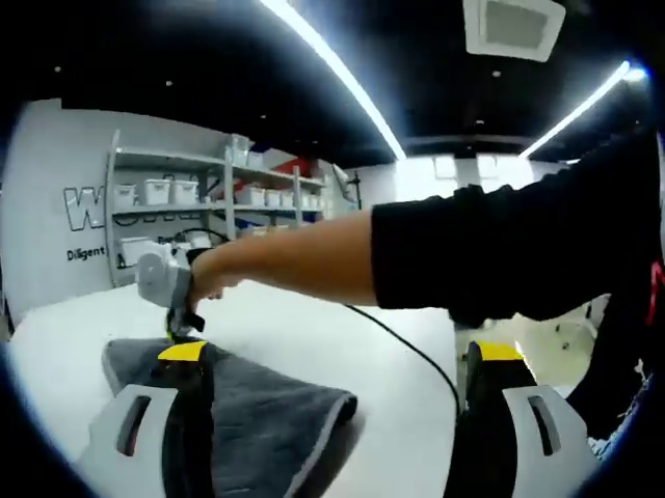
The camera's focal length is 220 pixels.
Which one is farther, camera-wise: pixel (293, 234) or pixel (434, 135)?

Pixel (434, 135)

How far does pixel (400, 110) lie from the point of view of this shot?

324 centimeters

How far is pixel (347, 359) from where the picture was taken?

29 centimeters

Is pixel (264, 342) set back farther from the camera than pixel (193, 127)? Reply YES or NO.

NO

How far off is pixel (222, 181) from whoever took this picture?

291 centimeters

